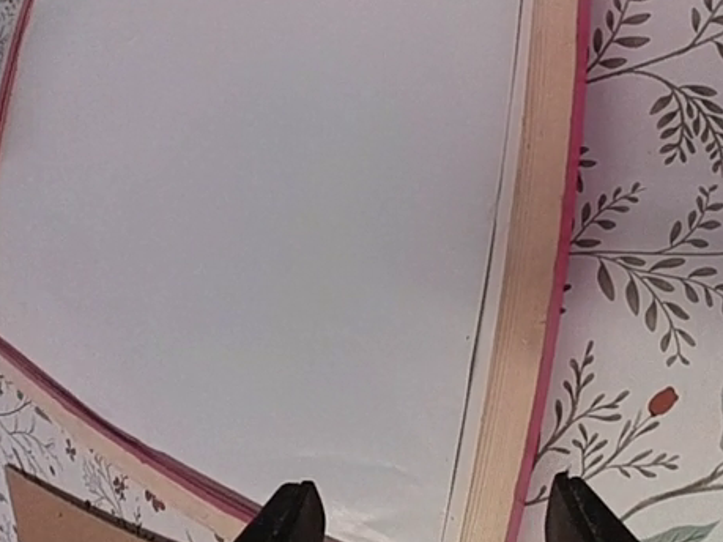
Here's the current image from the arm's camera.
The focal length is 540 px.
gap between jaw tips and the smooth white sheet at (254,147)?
16.5 cm
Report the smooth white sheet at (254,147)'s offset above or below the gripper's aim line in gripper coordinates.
up 2.8 cm
